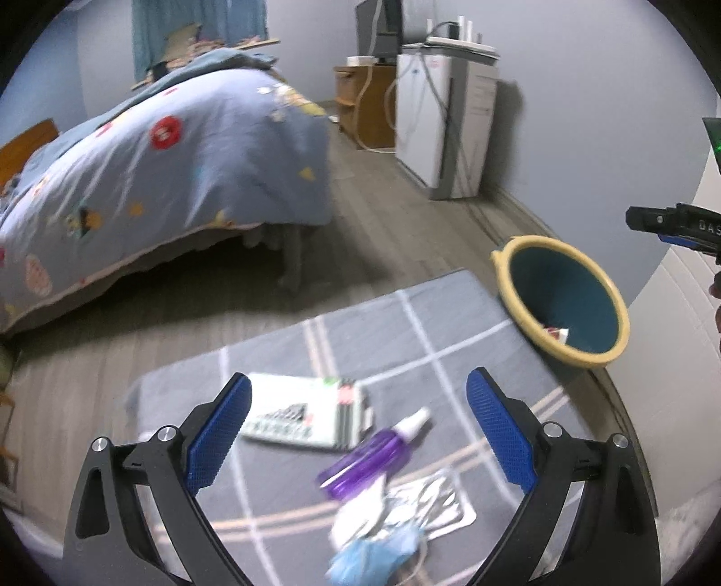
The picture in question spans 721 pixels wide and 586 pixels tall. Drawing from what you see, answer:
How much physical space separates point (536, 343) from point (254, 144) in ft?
1.90

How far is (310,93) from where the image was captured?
2.36 meters

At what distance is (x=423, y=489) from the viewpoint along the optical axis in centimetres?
21.2

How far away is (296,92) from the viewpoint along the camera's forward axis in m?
0.46

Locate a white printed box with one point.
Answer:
(306, 416)

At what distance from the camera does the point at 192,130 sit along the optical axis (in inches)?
16.16

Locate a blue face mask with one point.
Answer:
(374, 552)

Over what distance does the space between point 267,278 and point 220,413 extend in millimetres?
692

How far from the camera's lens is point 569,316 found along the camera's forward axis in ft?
1.48

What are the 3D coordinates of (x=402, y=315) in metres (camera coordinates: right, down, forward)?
(0.053, 0.023, 0.358)

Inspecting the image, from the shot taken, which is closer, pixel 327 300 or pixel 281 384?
pixel 281 384

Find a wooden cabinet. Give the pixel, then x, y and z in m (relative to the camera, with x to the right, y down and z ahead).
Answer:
[364,104], at (0.019, -1.015, 1.202)

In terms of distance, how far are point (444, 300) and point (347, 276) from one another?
0.40 m

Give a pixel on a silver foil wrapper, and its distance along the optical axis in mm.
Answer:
(432, 501), 201 mm

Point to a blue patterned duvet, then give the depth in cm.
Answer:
[171, 166], 43.4 cm

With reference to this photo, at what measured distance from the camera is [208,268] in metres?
0.77

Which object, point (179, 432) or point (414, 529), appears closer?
point (179, 432)

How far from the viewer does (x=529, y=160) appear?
761mm

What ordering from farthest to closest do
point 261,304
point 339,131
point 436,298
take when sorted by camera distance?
point 339,131 → point 261,304 → point 436,298

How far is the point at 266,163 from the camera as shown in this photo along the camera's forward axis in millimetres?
478

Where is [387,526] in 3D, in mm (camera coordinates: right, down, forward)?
(25, 211, 191)

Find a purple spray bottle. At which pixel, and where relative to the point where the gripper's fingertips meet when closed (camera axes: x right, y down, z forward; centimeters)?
[374,453], offset (1.2, 10.8, 9.5)

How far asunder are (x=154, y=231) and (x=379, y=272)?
586 millimetres
